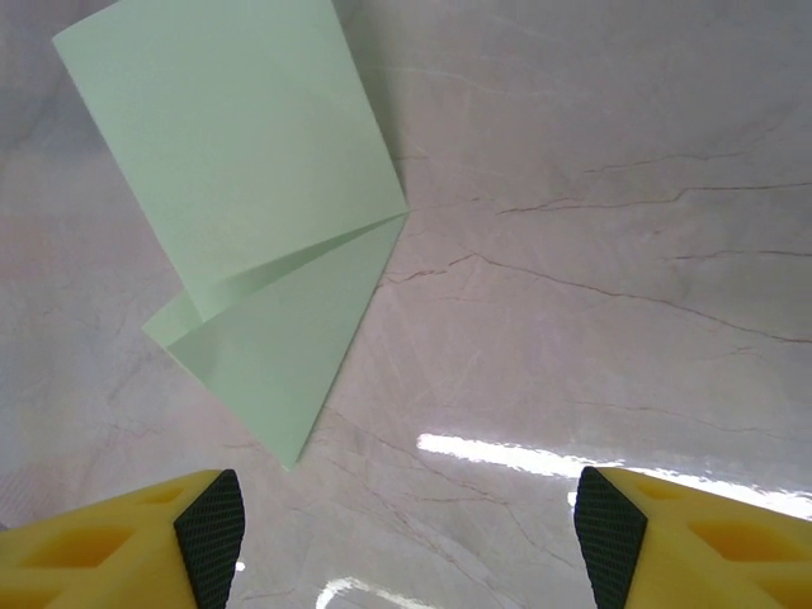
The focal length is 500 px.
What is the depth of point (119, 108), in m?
0.171
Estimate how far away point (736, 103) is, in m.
0.117
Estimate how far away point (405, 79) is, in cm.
16.6
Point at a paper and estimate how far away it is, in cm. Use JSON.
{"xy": [230, 107], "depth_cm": 16.7}
